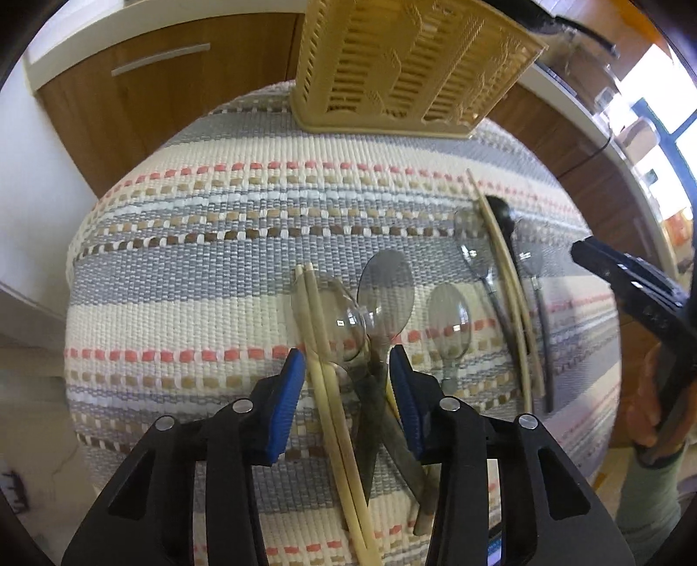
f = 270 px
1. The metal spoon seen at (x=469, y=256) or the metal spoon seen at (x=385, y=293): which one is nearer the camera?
The metal spoon seen at (x=385, y=293).
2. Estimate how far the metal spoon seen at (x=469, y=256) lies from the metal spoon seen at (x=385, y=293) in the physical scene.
7.8 centimeters.
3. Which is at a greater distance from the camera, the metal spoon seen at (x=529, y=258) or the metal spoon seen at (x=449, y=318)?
The metal spoon seen at (x=529, y=258).
